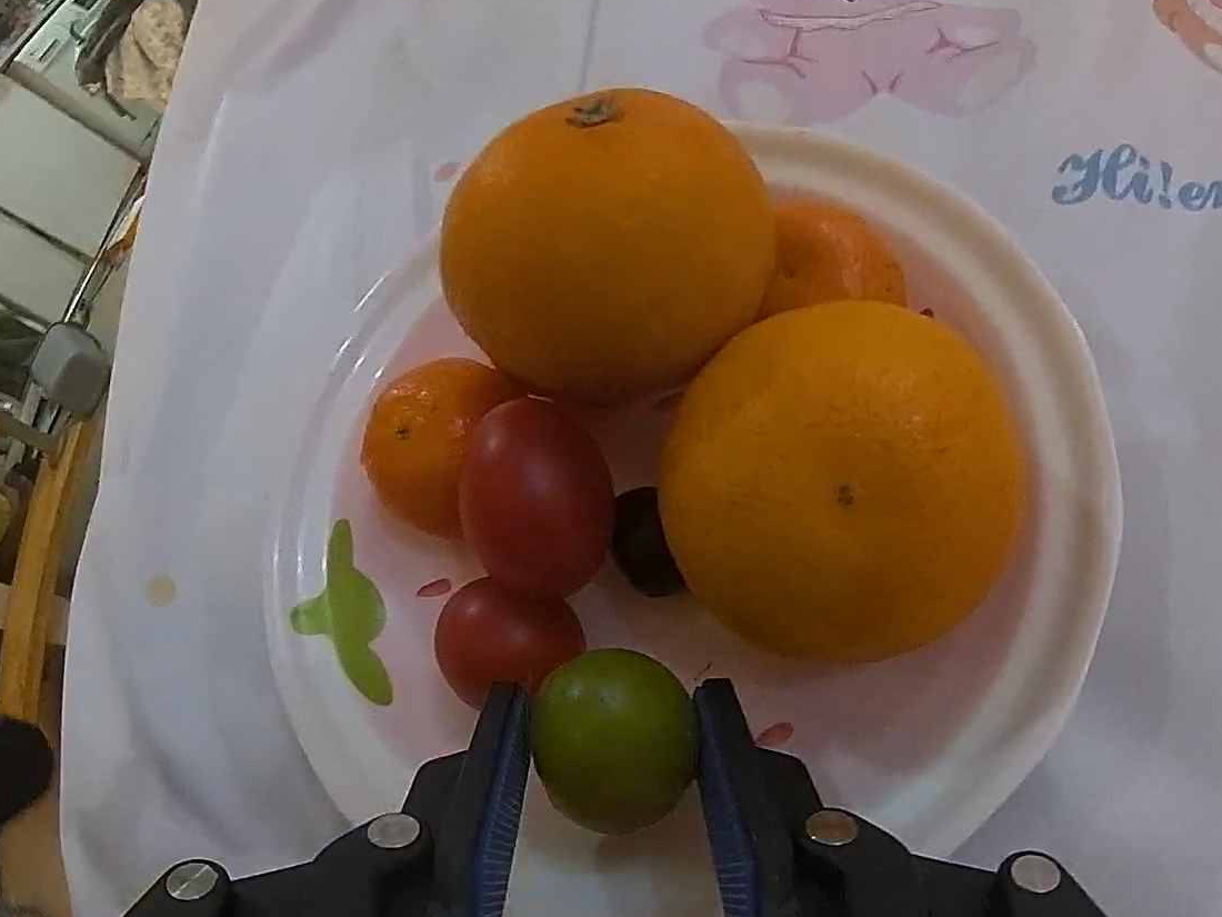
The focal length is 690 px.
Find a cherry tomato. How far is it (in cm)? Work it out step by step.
Position in the image: (538, 494)
Opposite edges: (531, 595), (541, 400)
Size in pixels = √((541 − 531)² + (595 − 400)²) = 195 px
True size ≈ 3.8 cm
Distance = focal length × true size / size in pixels = 690 × 3.8 / 195 = 13.4 cm
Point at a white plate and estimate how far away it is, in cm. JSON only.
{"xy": [927, 739], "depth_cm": 11.0}
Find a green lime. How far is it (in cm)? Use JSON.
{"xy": [612, 724], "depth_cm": 10.8}
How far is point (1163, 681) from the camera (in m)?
0.097
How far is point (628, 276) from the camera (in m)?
0.103
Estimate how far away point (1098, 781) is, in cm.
9.8
